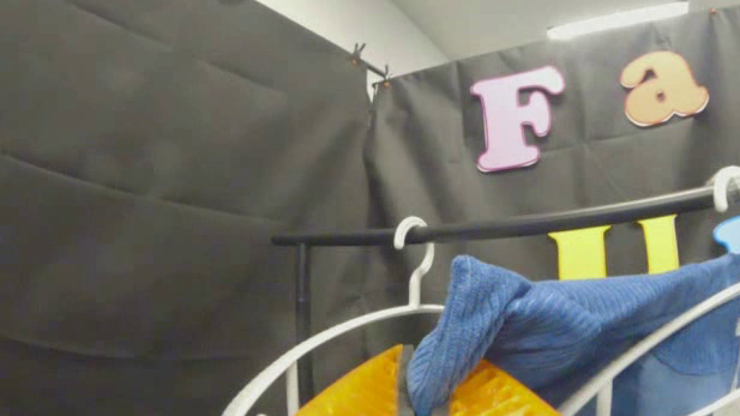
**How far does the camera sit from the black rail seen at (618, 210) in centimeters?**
24.0 cm.

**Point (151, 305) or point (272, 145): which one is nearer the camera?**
Point (151, 305).

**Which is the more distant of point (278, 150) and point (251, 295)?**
Point (278, 150).

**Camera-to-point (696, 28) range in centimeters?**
70.4 cm.

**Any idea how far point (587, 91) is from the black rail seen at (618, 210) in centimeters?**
87.7 cm.

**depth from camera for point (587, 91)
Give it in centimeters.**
90.9 cm.

